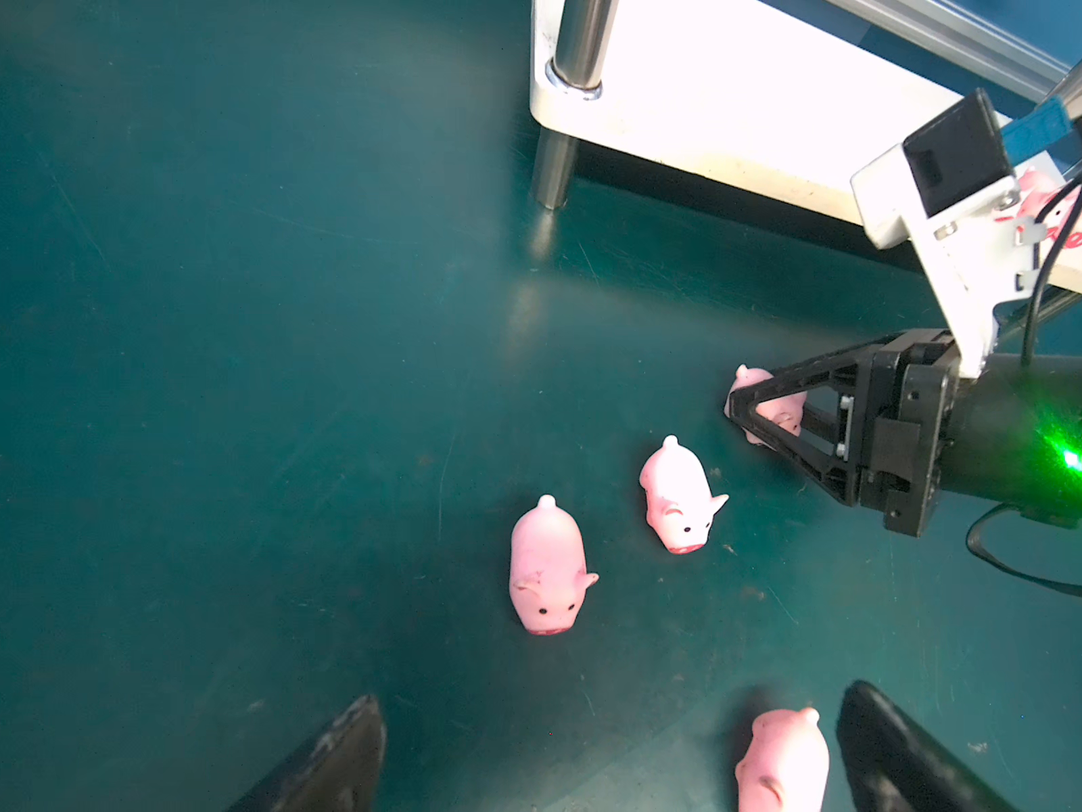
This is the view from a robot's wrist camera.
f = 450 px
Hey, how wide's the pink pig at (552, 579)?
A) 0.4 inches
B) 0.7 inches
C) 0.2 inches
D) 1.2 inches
D
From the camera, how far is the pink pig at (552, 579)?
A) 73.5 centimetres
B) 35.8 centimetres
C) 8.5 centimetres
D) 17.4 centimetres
D
